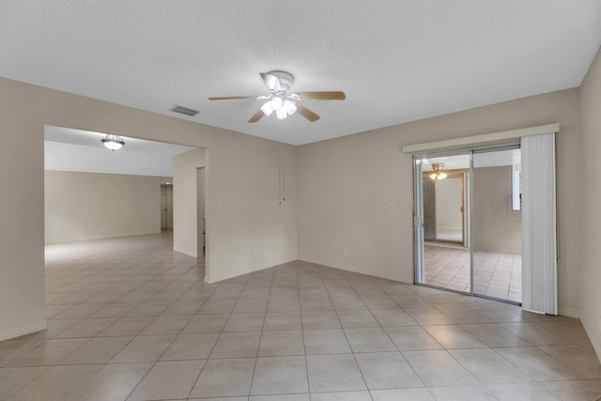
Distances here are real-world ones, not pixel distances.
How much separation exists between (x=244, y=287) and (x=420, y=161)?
11.0 ft

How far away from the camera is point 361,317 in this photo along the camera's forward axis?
280cm

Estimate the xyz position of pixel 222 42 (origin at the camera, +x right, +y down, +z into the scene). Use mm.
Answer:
(-596, -1199, 1909)

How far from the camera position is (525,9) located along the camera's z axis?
162cm

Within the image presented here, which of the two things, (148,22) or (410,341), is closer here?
(148,22)

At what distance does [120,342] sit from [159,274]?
234 centimetres

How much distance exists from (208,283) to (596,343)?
14.4 ft

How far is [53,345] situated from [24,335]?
0.47 m

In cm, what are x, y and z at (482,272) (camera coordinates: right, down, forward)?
(293, 117, 405)

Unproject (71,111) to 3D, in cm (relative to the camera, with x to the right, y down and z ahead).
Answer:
(-252, -98, 277)

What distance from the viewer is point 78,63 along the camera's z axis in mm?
2197

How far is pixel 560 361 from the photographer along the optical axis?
201 cm

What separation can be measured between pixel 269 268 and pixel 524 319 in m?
3.74

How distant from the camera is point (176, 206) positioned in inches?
262

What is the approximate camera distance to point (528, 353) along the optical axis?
2.12m

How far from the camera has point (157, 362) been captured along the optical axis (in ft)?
6.70

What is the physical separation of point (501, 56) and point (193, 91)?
2.96 meters

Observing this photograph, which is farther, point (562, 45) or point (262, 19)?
point (562, 45)

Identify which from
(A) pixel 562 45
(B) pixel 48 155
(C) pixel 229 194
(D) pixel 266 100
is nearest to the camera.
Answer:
(A) pixel 562 45

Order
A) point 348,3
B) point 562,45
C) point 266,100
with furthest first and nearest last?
1. point 266,100
2. point 562,45
3. point 348,3

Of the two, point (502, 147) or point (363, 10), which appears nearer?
point (363, 10)

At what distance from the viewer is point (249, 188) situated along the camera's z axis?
4.66 metres

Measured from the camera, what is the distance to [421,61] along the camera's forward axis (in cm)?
220
